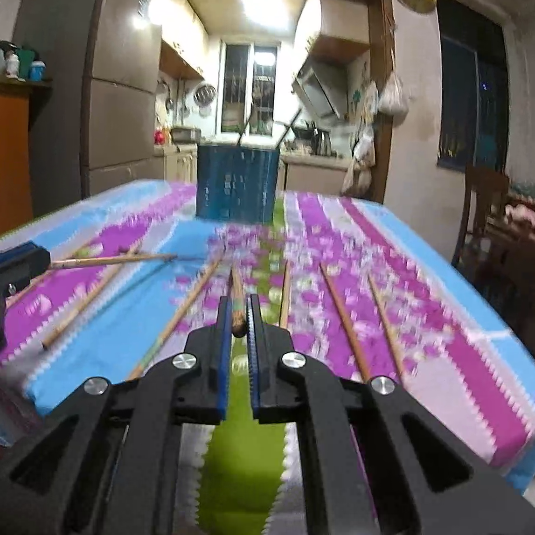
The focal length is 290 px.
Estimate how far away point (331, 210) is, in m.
0.677
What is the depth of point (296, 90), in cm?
328.6
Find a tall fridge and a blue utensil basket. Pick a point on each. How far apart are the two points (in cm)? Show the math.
Tall fridge: at (83, 17), depth ≈ 75.0 cm
Blue utensil basket: at (236, 177), depth ≈ 50.4 cm
Gap in the image plane ≈ 97.6 cm
Depth gap = 75.0 - 50.4 = 24.6 cm
Total distance = sqrt(gap in the image plane^2 + depth gap^2) = sqrt(97.6^2 + 24.6^2) = 100.7 cm
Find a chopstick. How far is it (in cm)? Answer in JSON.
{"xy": [363, 367], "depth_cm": 19.7}
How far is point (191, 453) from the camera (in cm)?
12.9
